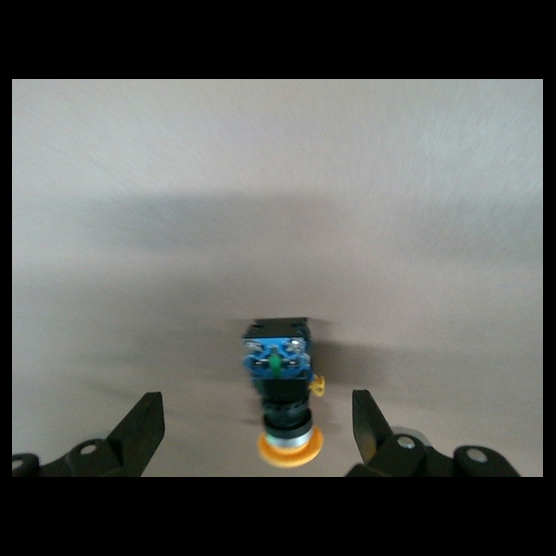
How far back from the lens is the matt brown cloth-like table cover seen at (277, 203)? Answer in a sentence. It's roughly 17.7 cm from the lens.
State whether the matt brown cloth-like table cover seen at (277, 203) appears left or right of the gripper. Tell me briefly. Right.
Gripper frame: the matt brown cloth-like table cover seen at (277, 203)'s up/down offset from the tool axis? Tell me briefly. Roughly 9.9 cm up.
